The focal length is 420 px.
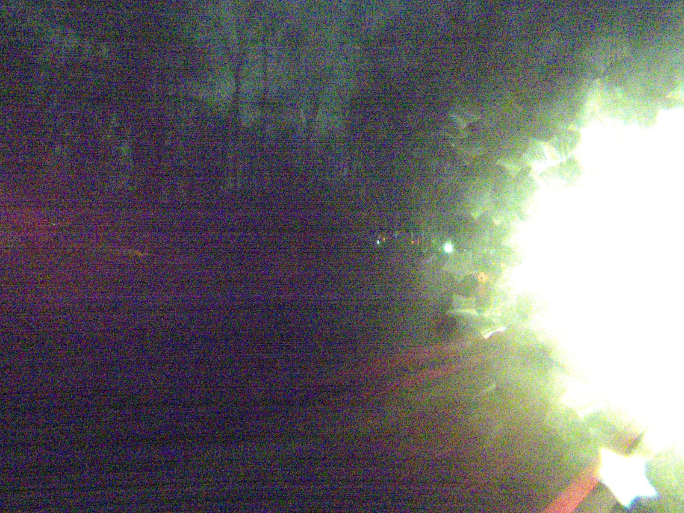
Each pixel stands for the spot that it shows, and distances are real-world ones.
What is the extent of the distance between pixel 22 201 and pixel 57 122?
1453 mm

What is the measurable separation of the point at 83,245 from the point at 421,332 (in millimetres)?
15643

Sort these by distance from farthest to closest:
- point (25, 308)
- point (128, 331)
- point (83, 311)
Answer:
point (128, 331) → point (83, 311) → point (25, 308)

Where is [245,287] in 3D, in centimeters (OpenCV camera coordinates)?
(-156, 48, 680)

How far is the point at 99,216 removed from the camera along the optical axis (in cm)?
421

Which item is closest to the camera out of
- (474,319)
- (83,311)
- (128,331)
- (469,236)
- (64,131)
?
(83,311)

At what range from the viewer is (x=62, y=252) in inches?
150

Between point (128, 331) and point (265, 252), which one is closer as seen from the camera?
point (265, 252)

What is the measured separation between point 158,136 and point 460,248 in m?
9.29

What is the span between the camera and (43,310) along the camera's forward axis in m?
3.65

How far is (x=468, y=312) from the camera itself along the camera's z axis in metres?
11.7

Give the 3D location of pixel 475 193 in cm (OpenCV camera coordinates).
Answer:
(403, -182, 1301)

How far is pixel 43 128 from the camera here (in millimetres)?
4261

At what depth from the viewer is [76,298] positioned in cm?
397

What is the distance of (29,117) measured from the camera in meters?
4.03

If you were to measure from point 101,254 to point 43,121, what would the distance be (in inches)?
76.3

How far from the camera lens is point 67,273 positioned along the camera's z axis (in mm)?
3893

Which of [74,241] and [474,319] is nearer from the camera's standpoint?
[74,241]

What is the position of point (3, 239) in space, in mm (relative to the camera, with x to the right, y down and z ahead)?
(-2863, -142, 3464)

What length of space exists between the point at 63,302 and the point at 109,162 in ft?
5.59

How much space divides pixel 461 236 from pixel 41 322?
9.93 m

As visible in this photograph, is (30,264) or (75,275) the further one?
(75,275)

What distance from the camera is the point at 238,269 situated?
6.52 m
